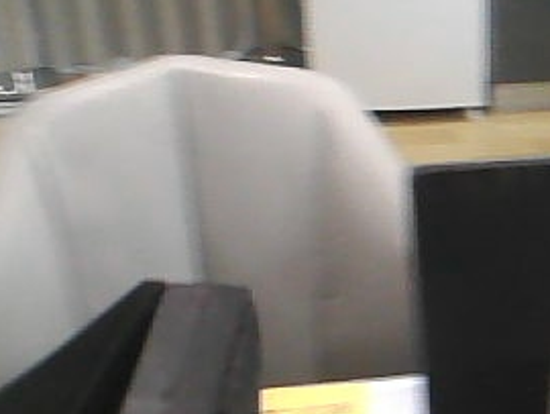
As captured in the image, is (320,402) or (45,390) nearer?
(45,390)

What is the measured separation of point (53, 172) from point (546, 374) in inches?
21.19

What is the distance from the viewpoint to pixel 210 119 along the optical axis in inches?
41.58

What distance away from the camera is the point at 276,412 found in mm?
688

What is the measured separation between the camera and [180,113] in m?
1.06

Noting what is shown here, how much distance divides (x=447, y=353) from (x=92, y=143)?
1.559 ft

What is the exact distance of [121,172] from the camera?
3.420 feet

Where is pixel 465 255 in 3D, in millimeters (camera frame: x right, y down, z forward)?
(131, 34, 684)

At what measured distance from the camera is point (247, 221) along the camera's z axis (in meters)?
1.07

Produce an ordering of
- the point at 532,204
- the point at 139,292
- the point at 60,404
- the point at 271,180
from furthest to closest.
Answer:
the point at 271,180 → the point at 532,204 → the point at 139,292 → the point at 60,404

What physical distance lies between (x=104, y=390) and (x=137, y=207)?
38.06 inches

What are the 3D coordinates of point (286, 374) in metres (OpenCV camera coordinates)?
(0.014, 0.182, 1.123)

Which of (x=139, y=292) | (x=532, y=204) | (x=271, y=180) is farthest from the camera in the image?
(x=271, y=180)

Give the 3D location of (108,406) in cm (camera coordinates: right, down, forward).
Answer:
(-1.5, 1.8, 9.5)

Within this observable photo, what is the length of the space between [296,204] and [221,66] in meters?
0.17

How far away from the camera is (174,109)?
1.06 m

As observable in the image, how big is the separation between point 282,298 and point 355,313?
0.09 meters

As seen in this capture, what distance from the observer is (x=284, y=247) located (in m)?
1.07

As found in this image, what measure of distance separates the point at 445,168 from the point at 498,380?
6.48 inches

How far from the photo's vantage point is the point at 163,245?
1.07 meters

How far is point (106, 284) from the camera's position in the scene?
3.468 feet

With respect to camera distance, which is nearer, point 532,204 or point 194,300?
point 194,300
